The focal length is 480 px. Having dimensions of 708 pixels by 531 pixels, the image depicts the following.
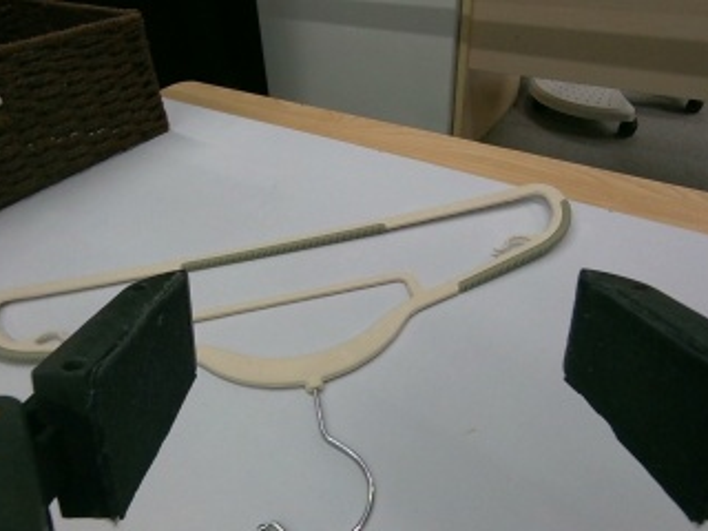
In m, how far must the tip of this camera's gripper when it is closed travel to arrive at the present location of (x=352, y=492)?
0.136

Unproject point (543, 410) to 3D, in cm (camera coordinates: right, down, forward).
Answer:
(9.2, 7.1, 23.7)

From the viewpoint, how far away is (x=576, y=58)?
50.02 inches

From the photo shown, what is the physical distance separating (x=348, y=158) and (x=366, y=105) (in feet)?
4.268

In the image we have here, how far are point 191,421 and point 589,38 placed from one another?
136.3 centimetres

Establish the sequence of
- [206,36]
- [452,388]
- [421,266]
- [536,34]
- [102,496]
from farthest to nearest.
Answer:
[206,36], [536,34], [421,266], [452,388], [102,496]

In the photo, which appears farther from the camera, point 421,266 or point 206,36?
point 206,36

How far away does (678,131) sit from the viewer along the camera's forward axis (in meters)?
1.684

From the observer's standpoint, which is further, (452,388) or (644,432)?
(452,388)

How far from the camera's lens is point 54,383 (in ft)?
0.205

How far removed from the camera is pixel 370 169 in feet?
1.389

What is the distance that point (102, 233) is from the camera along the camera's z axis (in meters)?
0.374

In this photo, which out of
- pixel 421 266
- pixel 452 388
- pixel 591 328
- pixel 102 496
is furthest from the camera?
pixel 421 266

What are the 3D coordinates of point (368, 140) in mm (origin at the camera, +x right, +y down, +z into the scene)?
(15, -133, 512)

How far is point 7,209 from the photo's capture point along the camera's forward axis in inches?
16.13

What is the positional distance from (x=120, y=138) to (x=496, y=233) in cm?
37.3

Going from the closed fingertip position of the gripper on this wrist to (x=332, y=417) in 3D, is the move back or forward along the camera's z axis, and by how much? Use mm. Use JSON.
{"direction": "forward", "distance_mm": 127}

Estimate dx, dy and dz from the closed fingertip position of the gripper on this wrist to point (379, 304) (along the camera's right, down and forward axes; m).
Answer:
(0.010, 0.017, 0.186)

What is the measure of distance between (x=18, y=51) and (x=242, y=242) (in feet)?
0.804

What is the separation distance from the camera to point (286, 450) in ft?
0.746

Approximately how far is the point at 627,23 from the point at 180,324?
1404 mm

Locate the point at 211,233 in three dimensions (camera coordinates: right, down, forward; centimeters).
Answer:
(-11.0, -2.5, 36.6)

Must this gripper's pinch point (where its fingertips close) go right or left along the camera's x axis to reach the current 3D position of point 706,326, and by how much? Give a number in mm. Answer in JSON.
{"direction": "right", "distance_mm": 49}

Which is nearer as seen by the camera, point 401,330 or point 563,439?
point 563,439

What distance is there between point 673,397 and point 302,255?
280 millimetres

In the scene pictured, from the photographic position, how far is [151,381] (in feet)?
0.261

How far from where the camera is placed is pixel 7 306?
12.41 inches
